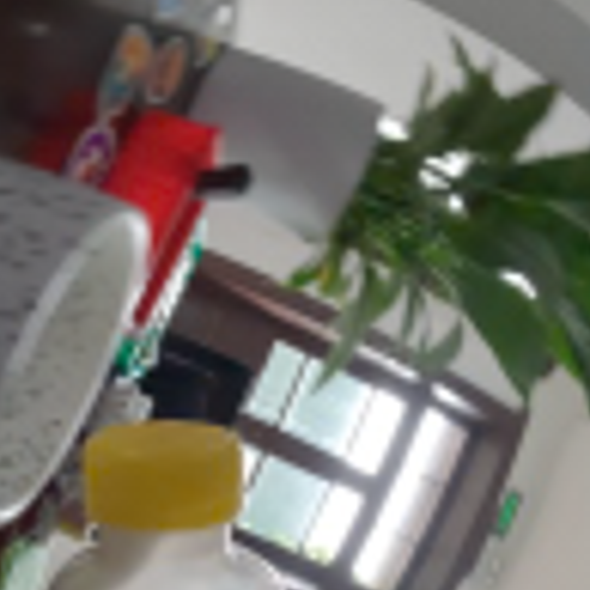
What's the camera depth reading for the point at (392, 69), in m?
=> Estimated at 1.25 m.
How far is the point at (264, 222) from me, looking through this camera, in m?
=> Its depth is about 3.49 m.
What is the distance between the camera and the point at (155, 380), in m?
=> That's 0.88 m.
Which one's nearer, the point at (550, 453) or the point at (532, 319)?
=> The point at (532, 319) sits closer.
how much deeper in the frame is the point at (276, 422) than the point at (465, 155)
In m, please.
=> Around 3.13 m, I think.
